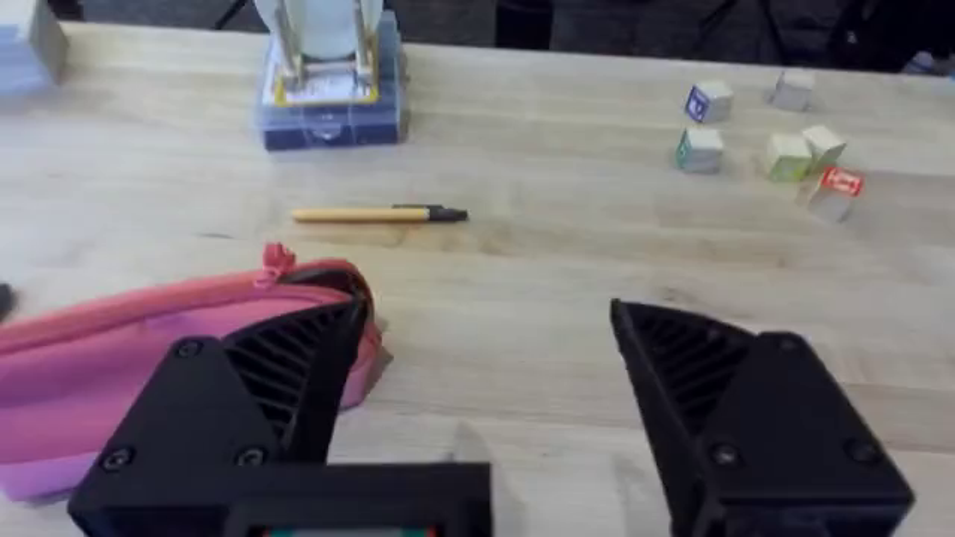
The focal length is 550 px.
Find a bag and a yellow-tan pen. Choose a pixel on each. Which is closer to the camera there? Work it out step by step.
Bag: at (121, 358), depth ≈ 28.8 cm
Yellow-tan pen: at (378, 214), depth ≈ 45.4 cm
Depths: 28.8 < 45.4
Answer: bag
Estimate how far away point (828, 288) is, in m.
0.429
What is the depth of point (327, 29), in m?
0.514
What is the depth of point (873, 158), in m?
0.532
